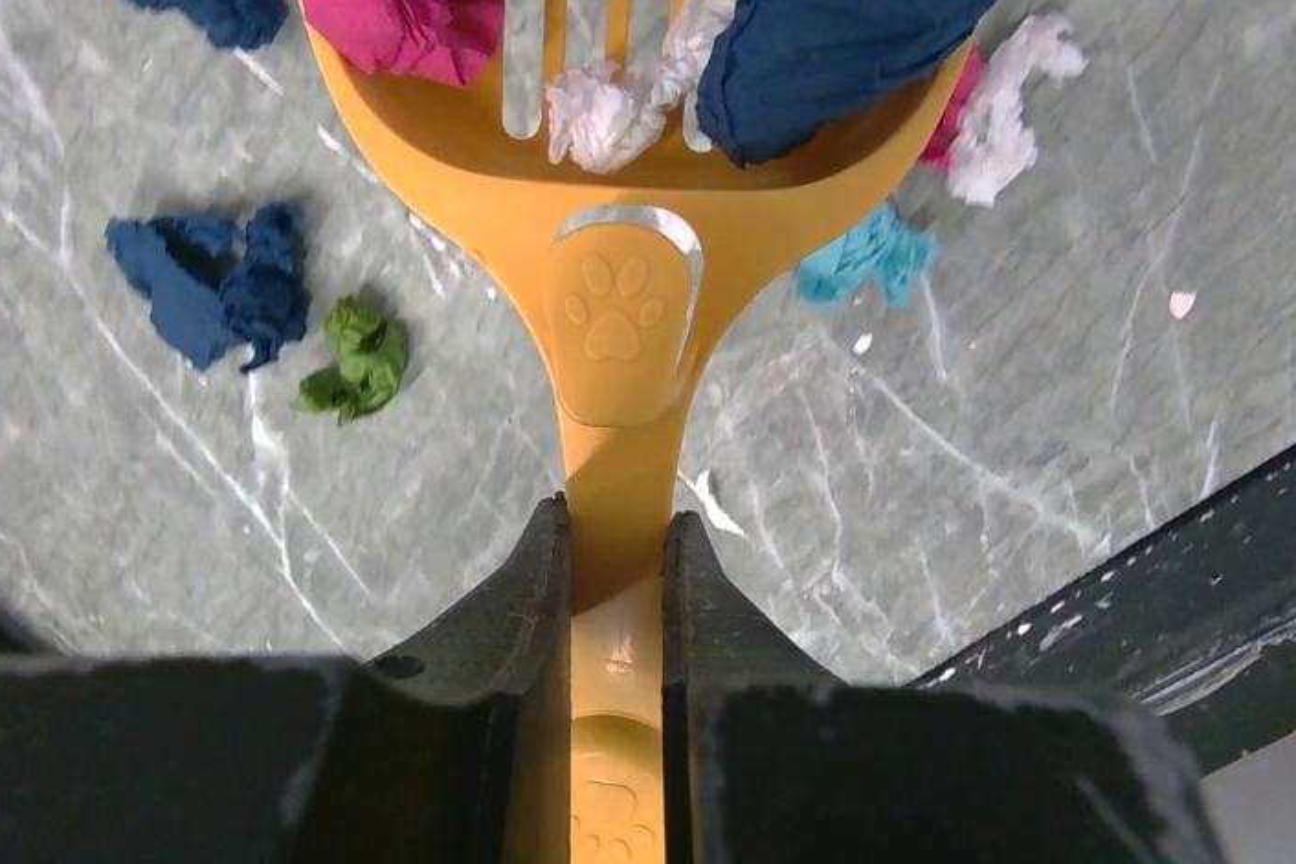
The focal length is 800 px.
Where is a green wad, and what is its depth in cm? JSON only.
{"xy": [355, 358], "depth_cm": 27.2}
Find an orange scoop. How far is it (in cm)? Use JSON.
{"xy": [625, 321], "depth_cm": 10.9}
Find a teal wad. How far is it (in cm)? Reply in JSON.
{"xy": [869, 257], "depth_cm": 24.7}
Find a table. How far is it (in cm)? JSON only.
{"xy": [1083, 386], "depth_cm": 28.0}
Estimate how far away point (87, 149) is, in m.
0.27
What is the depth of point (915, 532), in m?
0.31
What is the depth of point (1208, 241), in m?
0.26
